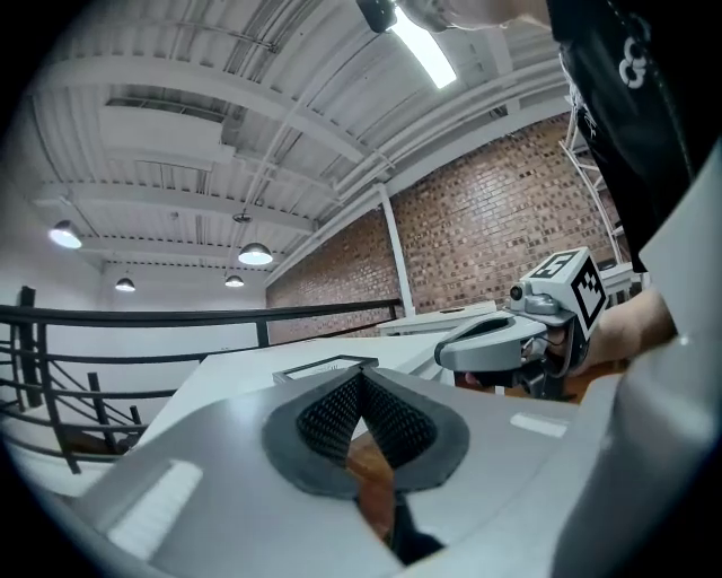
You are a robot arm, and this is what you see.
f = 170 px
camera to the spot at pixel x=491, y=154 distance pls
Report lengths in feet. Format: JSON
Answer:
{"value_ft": 4.6}
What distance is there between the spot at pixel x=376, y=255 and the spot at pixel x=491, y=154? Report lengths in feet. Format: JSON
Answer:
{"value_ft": 6.7}
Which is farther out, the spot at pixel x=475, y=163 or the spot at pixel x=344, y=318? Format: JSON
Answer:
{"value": "spot at pixel x=344, y=318"}
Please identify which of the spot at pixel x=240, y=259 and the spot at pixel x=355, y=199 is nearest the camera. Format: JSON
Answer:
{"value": "spot at pixel x=240, y=259"}
